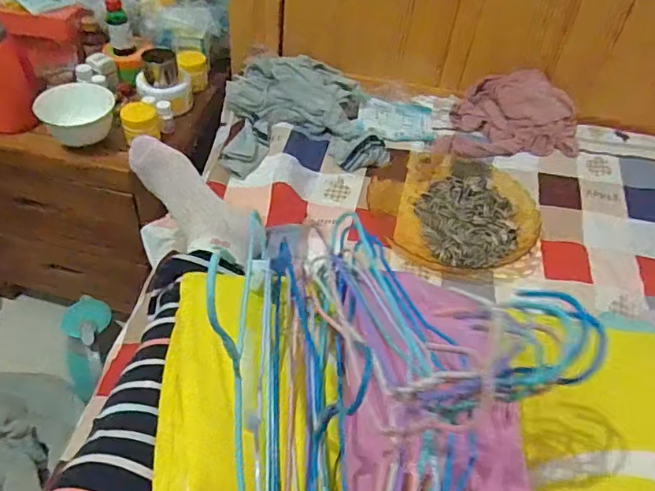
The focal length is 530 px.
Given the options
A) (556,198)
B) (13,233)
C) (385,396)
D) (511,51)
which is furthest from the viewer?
(13,233)

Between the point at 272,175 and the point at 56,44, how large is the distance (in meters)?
0.508

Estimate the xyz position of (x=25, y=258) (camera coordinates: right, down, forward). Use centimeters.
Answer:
(-71.9, 3.2, 122.0)

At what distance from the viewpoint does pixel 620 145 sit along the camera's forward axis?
1023 millimetres

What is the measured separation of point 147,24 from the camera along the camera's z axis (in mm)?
1022

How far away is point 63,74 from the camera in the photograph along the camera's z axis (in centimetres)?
98.3

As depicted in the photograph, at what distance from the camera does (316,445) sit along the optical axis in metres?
0.434

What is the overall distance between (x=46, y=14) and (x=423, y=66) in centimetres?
71.0

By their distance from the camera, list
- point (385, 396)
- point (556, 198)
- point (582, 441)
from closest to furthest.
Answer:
point (385, 396) < point (582, 441) < point (556, 198)

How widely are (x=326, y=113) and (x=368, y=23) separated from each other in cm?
21.9

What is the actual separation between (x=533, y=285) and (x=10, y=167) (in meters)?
1.038

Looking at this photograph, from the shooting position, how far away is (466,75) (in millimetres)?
1060

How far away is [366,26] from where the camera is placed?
1033mm

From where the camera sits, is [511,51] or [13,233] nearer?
[511,51]

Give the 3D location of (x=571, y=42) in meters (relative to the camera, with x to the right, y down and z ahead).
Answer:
(0.435, -0.362, 1.011)

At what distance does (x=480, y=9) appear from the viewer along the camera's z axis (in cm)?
98.8

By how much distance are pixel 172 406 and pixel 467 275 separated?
19.20 inches

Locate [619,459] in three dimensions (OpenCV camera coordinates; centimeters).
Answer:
(24.0, 17.8, 44.4)

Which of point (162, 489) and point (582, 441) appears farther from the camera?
point (582, 441)

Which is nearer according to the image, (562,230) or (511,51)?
(562,230)

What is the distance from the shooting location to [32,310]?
1.264 meters

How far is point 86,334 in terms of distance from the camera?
89.2 cm

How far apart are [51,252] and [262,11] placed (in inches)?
28.90
